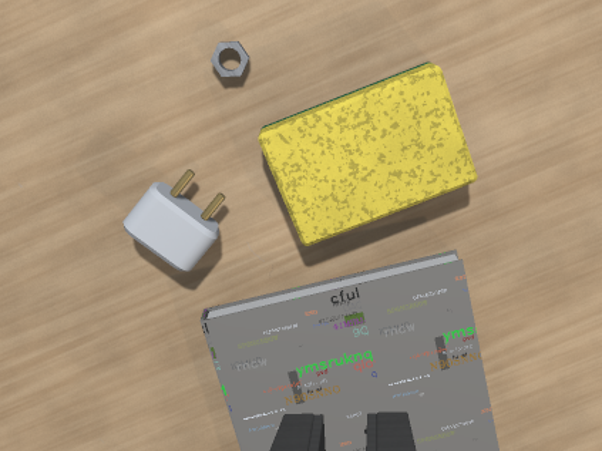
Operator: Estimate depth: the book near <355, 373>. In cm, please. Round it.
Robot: approx. 41 cm
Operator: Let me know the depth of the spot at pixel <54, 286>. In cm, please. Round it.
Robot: approx. 42 cm
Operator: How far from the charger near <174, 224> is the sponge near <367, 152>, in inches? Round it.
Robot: approx. 4 in
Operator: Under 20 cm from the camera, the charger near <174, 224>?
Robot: no
